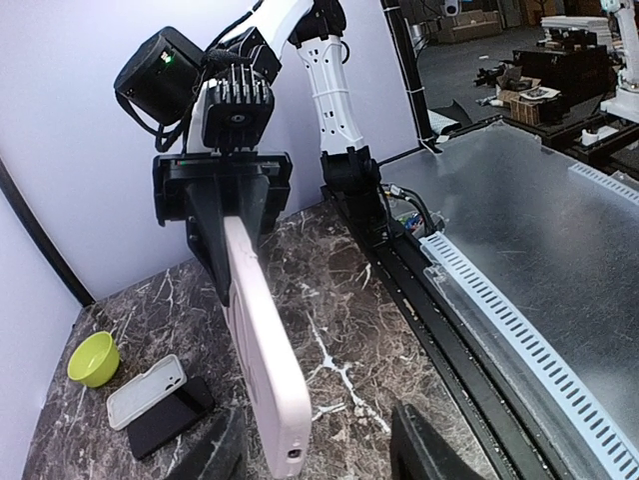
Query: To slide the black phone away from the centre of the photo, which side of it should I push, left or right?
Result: right
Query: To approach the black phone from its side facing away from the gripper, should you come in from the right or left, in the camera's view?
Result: left
